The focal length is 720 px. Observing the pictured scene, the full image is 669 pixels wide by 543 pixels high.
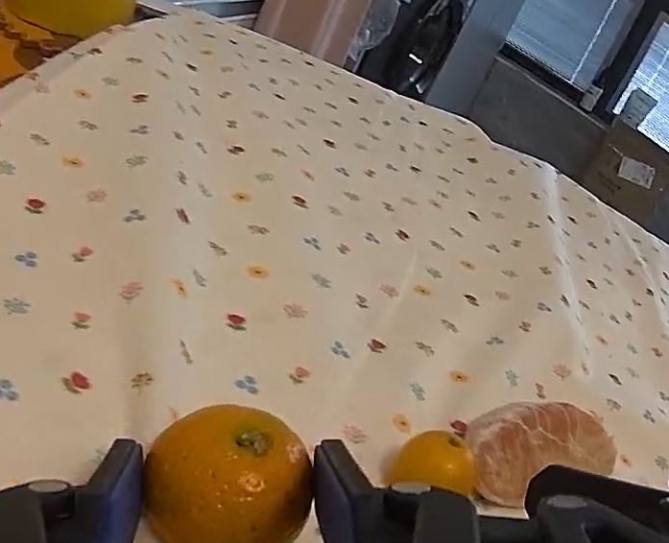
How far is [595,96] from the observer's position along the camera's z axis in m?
2.628

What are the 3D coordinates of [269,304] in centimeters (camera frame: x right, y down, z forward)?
(-2.3, 1.2, 25.0)

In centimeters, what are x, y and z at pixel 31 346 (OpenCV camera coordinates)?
(-8.4, 2.1, 18.6)

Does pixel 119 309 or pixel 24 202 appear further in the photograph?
pixel 24 202

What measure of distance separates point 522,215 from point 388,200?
0.320ft

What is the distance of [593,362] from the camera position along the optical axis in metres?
0.327

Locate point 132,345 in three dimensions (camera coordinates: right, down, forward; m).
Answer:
(-0.058, 0.021, 0.200)

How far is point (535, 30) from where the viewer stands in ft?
8.892

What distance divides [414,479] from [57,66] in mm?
241

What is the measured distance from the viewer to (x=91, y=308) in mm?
207

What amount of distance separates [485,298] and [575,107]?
2547mm

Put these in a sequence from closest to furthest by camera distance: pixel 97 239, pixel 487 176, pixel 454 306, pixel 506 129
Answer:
1. pixel 97 239
2. pixel 454 306
3. pixel 487 176
4. pixel 506 129

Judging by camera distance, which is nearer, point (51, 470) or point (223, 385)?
point (51, 470)

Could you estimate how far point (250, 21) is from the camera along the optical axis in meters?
1.150

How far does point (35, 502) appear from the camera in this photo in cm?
9.2

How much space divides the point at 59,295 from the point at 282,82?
0.850 feet

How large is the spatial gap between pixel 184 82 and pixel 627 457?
277mm

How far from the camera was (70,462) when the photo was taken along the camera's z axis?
165 mm

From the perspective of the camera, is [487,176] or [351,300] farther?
[487,176]

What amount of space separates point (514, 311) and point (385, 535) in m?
0.230

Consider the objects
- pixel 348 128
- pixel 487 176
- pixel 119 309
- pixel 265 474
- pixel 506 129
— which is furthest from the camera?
pixel 506 129

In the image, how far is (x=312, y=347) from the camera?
0.241 meters

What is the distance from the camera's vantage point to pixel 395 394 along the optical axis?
24.2 centimetres
